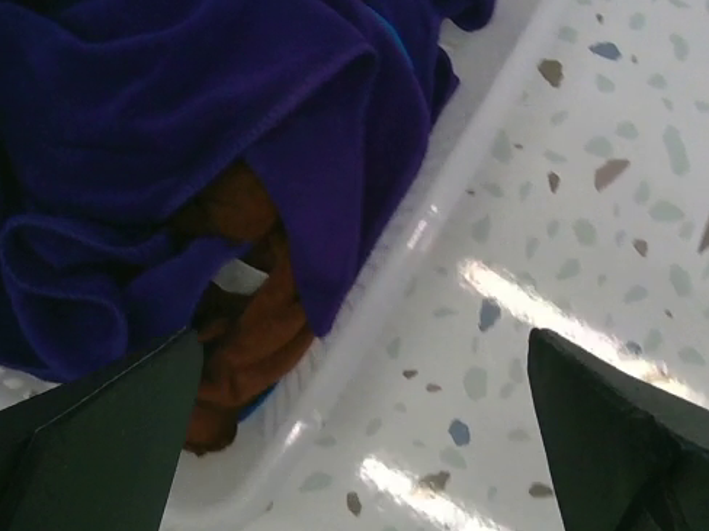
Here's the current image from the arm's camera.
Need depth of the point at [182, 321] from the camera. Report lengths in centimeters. 25.2cm
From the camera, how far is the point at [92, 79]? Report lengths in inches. 9.4in
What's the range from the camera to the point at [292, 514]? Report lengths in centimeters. 34.2cm
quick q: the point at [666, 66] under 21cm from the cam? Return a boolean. False
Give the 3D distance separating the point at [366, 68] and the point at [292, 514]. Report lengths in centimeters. 25.6cm
